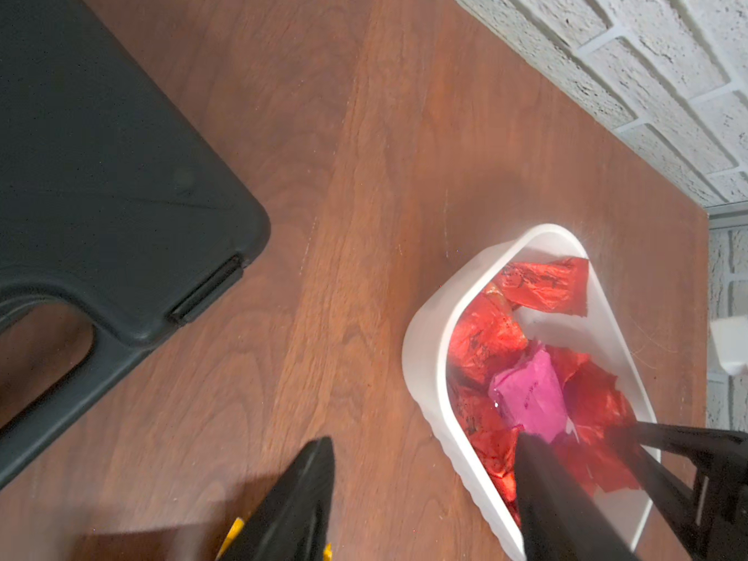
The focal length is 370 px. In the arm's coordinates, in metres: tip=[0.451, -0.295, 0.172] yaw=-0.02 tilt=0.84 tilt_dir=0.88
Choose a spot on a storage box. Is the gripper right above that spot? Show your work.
Storage box: pixel (558, 241)
Where the gripper would land: (278, 364)
Offset right in the image ≈ 0.185 m
Offset up in the image ≈ 0.077 m
Image right, in the arm's axes = (cos(yaw), sin(yaw)) = (cos(-0.02), sin(-0.02)) = (1.000, -0.020)
Image up, in the arm's axes = (-sin(yaw), cos(yaw)) = (0.020, 1.000)
Move = offset right × image right + offset up × image up = 0.185 × (1.000, -0.020) + 0.077 × (0.020, 1.000) = (0.187, 0.073) m
Goal = tip + move = (0.451, -0.295) + (0.187, 0.073) = (0.638, -0.222) m
Length of the move = √(0.187² + 0.073²) = 0.201 m
Lined up (within 0.02 m)? 0.201 ≥ 0.02, so no
